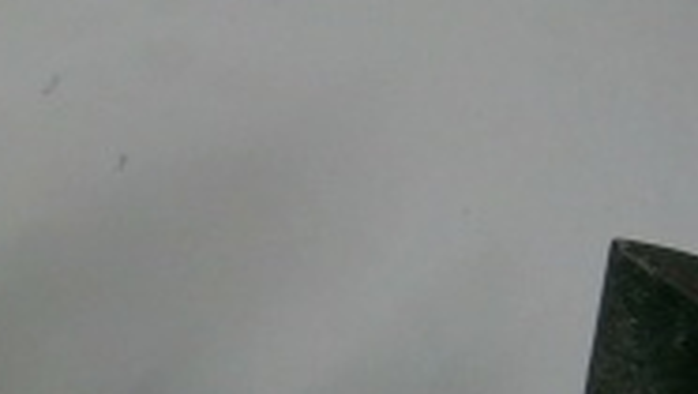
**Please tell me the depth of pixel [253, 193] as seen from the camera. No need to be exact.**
Approximately 15 cm.

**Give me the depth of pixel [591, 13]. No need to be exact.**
Estimated at 20 cm.

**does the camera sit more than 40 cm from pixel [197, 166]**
no

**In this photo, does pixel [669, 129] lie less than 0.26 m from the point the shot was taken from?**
yes

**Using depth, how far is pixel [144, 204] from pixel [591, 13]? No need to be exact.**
About 12 cm, straight-line.

